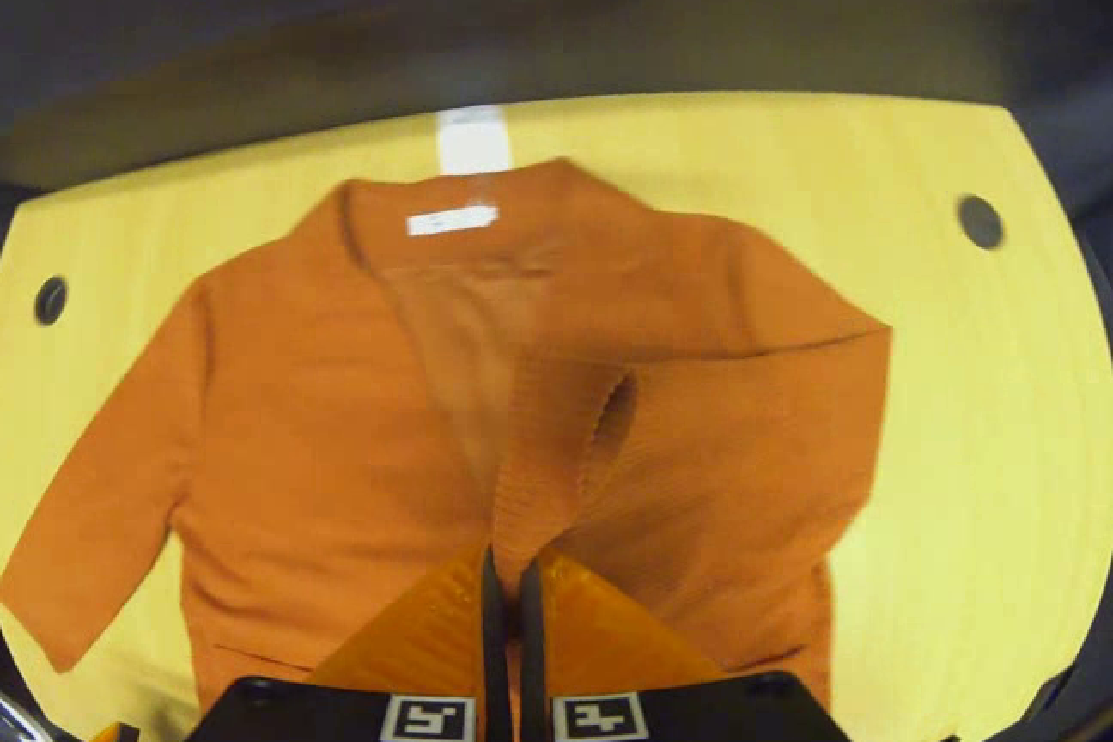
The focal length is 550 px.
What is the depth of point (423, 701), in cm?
6.4
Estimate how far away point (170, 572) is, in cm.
30.9
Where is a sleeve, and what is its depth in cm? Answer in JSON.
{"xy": [91, 538], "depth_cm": 30.6}
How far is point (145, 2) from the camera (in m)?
0.211
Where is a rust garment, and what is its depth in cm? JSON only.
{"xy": [572, 323], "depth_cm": 34.8}
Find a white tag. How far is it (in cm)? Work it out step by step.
Position in the image: (450, 220)
Endpoints: (407, 227), (497, 212)
Apparent size = √((497 − 407)² + (227 − 212)²) = 91 px
Real size ≈ 6.5 cm
Distance = focal length × real size / apparent size = 550 × 6.5 / 91 = 39.3 cm
